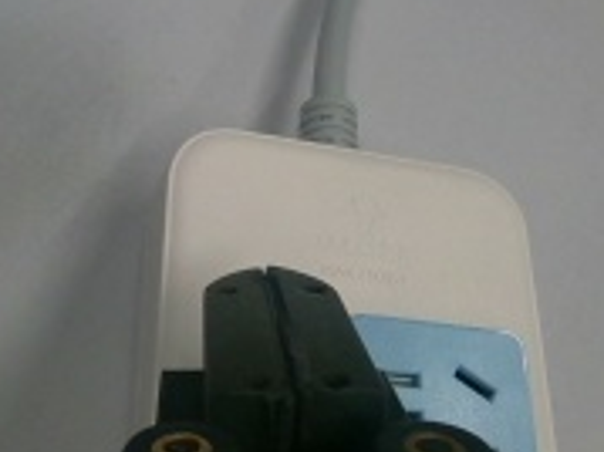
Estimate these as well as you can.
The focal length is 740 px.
Prompt: Tell me the distance between the camera and the surface at (281,406).
Response: 7.7 centimetres

Prompt: does the surface at (96,413) sit further than 8 centimetres away from the lens
(yes/no)
Response: Yes

Prompt: the depth at the surface at (470,15)?
Response: 21.3 centimetres

